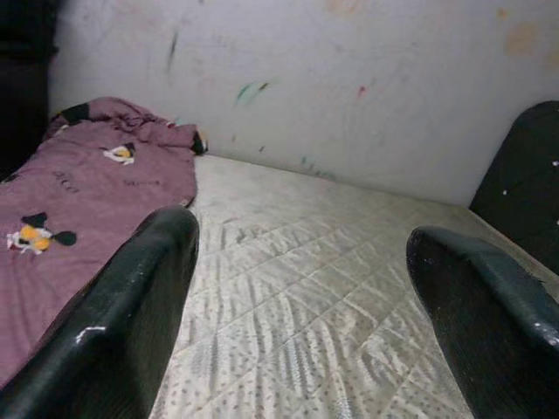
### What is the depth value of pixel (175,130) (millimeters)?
1223 mm

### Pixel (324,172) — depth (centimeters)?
146.9 cm

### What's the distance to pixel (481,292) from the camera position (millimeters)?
70 mm

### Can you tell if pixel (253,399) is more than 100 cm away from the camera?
No

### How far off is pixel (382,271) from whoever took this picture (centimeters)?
91.7 cm

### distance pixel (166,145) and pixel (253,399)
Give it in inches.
35.6 in

